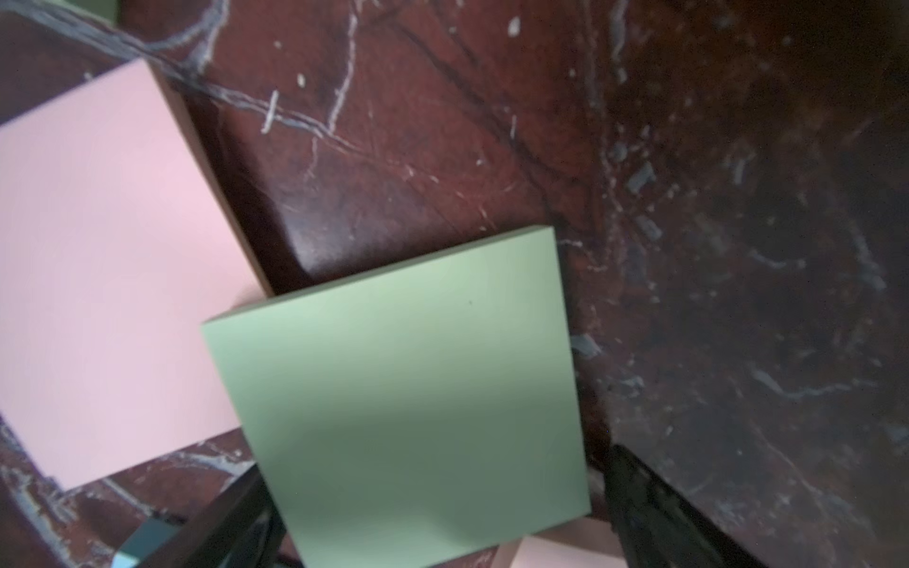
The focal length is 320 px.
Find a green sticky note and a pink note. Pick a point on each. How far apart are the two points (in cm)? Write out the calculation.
Green sticky note: at (399, 375), depth ≈ 7.5 cm
Pink note: at (124, 261), depth ≈ 7.3 cm
Gap in the image plane ≈ 6.8 cm
Depth gap = 7.5 - 7.3 = 0.2 cm
Straight-line distance = sqrt(gap in the image plane^2 + depth gap^2) = sqrt(6.8^2 + 0.2^2) = 6.8 cm
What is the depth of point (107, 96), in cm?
6.5
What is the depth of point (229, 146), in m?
0.08
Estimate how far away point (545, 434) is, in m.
0.08
